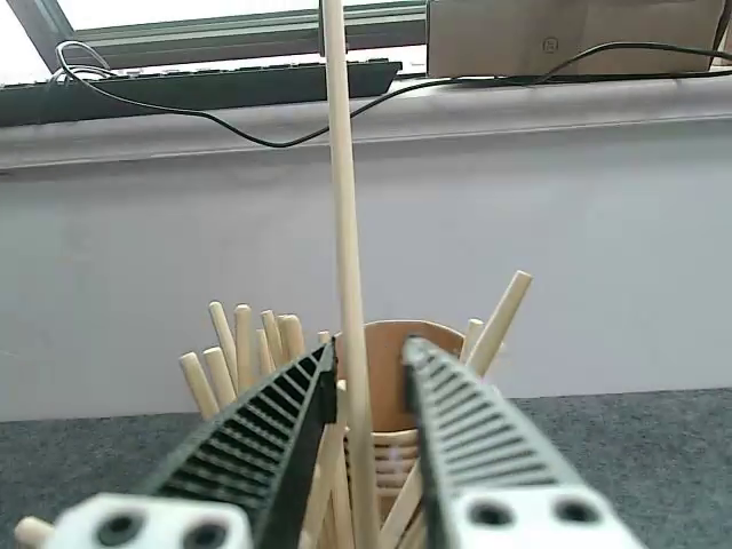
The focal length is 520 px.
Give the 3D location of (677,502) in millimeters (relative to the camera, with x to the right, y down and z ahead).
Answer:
(211, 154, 349)

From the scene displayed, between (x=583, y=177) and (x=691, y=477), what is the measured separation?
240 millimetres

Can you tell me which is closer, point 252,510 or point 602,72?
point 252,510

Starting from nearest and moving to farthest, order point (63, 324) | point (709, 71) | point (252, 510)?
1. point (252, 510)
2. point (709, 71)
3. point (63, 324)

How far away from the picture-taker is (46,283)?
0.48 meters

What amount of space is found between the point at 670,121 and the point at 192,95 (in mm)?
377

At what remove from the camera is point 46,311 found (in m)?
0.49

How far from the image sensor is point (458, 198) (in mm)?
444

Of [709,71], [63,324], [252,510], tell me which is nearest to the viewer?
[252,510]

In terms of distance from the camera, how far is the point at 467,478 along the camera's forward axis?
0.08m

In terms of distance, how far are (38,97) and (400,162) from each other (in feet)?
0.96

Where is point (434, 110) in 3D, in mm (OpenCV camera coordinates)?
(54, -130, 406)

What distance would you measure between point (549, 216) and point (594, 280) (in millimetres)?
77

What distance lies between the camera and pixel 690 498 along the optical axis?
35.2 cm

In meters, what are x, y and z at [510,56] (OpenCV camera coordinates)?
(0.109, -0.164, 0.388)

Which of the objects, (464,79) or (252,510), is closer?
(252,510)

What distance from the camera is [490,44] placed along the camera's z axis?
383 millimetres

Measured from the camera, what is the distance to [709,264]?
45.9 cm

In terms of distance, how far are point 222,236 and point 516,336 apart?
290mm

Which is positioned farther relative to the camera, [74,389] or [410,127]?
[74,389]

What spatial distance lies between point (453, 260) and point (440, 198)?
60mm

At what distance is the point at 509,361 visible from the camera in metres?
0.50

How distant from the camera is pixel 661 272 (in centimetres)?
46.4
